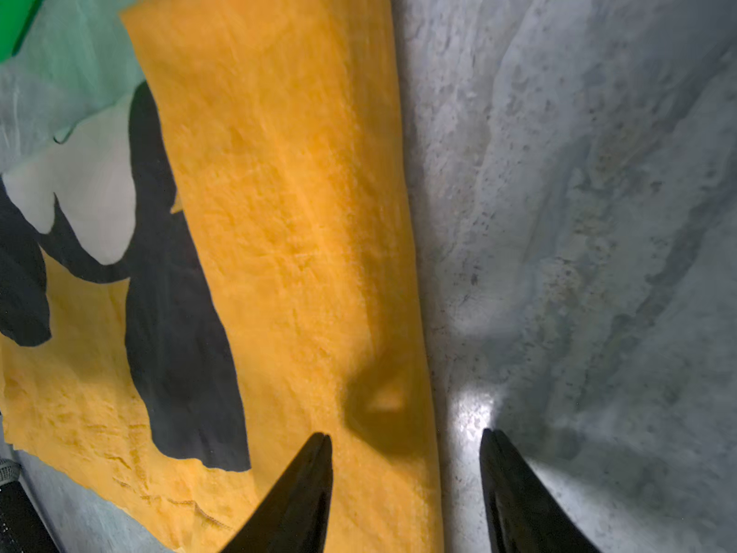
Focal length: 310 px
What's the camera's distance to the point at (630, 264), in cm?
around 6.9 centimetres
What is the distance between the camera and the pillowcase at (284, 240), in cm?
around 10.5 centimetres
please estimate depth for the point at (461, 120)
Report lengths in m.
around 0.083 metres
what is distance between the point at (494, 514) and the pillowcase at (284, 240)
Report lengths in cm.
around 10.0 centimetres
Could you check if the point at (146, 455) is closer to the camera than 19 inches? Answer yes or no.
yes
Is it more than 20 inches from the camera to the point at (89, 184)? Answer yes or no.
no
